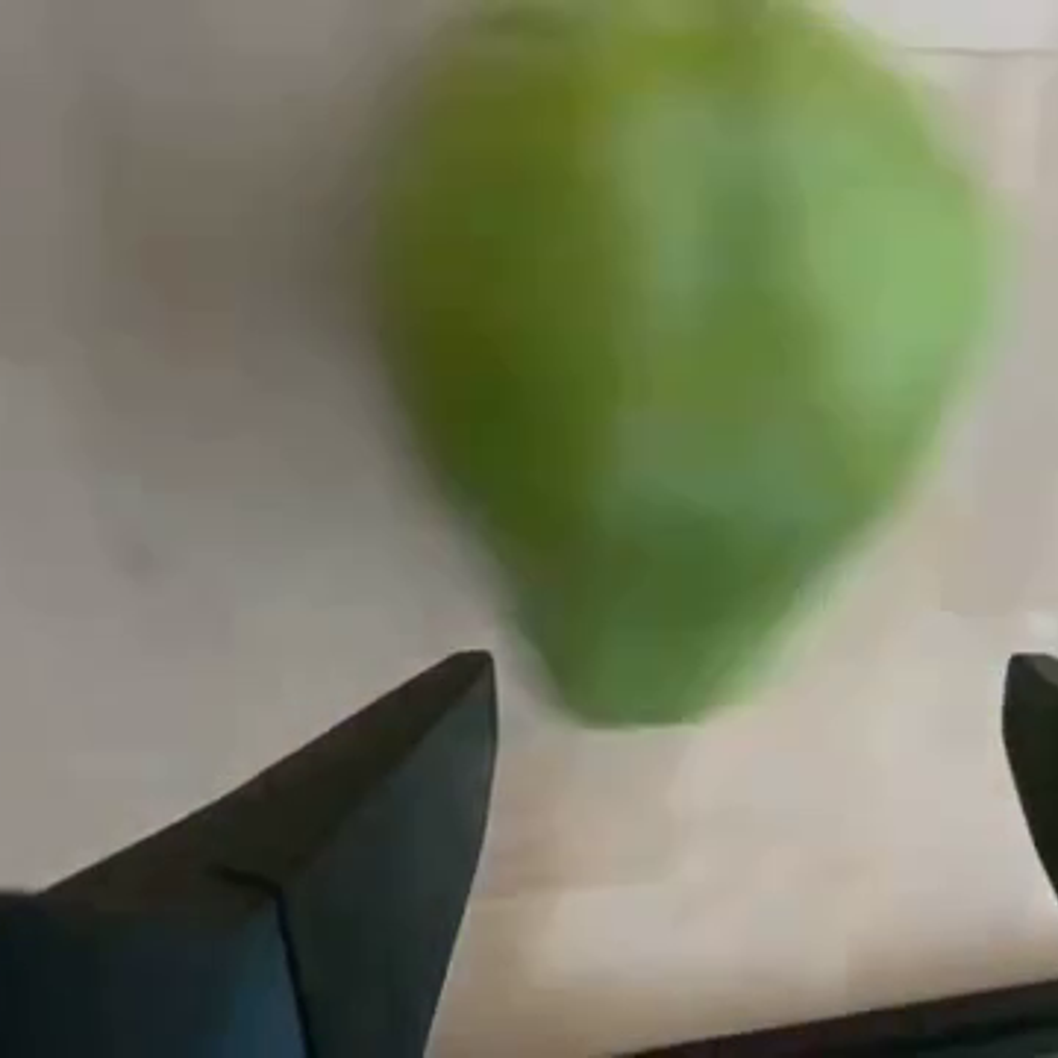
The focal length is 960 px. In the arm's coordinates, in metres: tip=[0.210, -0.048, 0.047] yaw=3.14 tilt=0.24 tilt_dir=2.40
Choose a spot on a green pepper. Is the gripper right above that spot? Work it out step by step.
Green pepper: pixel (674, 339)
Going straight down, the gripper lands at: (665, 471)
Error right in the picture ≈ 0.001 m
Error up in the picture ≈ 0.023 m
Picture right, in the arm's axes = (cos(yaw), sin(yaw)) = (cos(3.14), sin(3.14)) = (-1.000, 0.002)
Picture up, in the arm's axes = (-sin(yaw), cos(yaw)) = (-0.002, -1.000)
Move = error right × picture right + error up × picture up = 0.001 × (-1.000, 0.002) + 0.023 × (-0.002, -1.000) = (-0.001, -0.023) m
Goal = tip + move = (0.210, -0.048) + (-0.001, -0.023) = (0.209, -0.071) m
Distance to move = √((-0.001)² + (-0.023)²) = 0.023 m
Lined up (within 0.02 m)? 0.023 ≥ 0.02, so no
